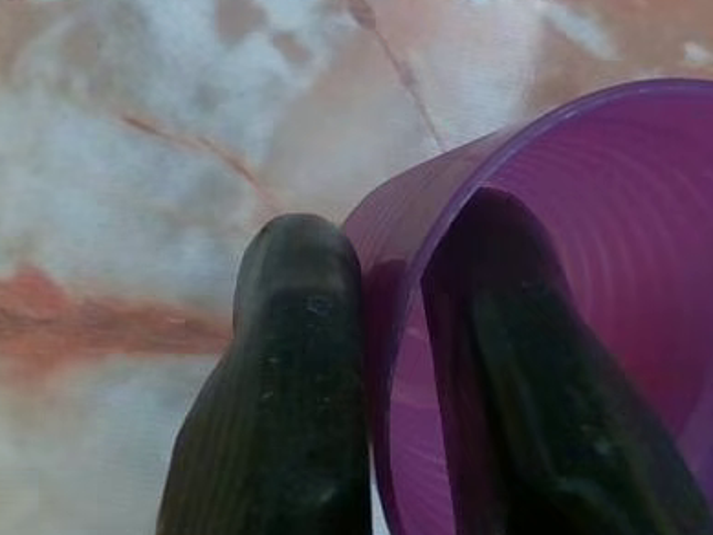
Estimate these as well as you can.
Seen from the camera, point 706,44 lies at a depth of 19.6cm.
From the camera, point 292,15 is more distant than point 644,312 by 4.1cm.
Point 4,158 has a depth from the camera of 16.9cm.
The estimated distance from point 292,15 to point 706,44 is 11.2cm.
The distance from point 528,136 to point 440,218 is 1.8cm.
